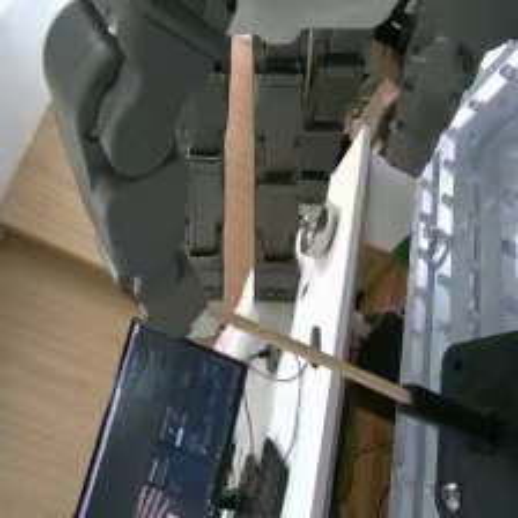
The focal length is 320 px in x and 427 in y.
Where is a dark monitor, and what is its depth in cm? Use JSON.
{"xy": [165, 445], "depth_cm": 77.6}
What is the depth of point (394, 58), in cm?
205.1
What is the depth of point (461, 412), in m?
0.146
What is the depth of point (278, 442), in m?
0.674
